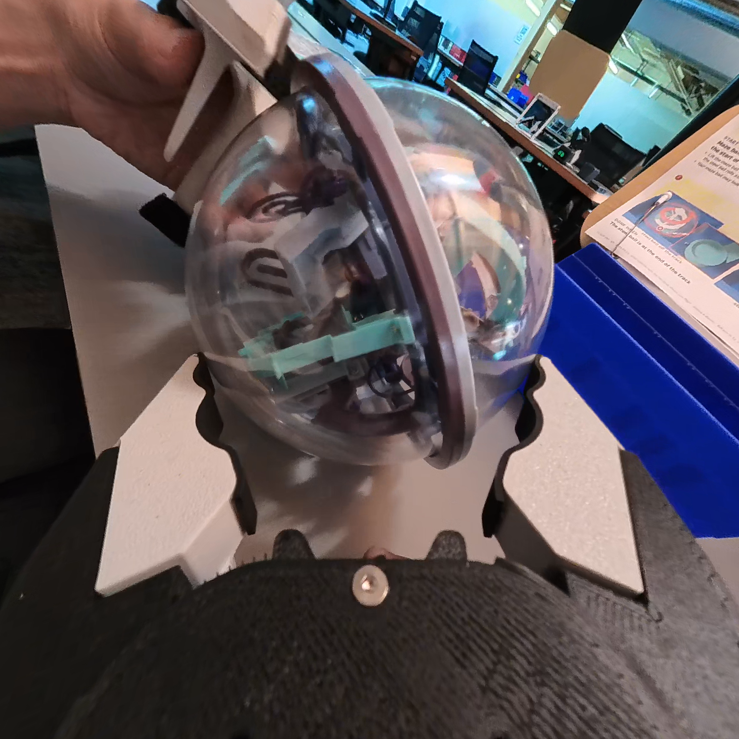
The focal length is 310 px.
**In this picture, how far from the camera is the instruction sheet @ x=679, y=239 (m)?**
0.371 m

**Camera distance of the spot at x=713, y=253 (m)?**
0.356 m

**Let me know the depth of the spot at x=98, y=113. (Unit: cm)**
17.5 cm

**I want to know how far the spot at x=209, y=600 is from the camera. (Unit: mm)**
48 mm

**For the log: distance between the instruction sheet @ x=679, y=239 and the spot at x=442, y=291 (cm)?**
48.8 cm

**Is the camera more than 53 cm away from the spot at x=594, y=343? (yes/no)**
no

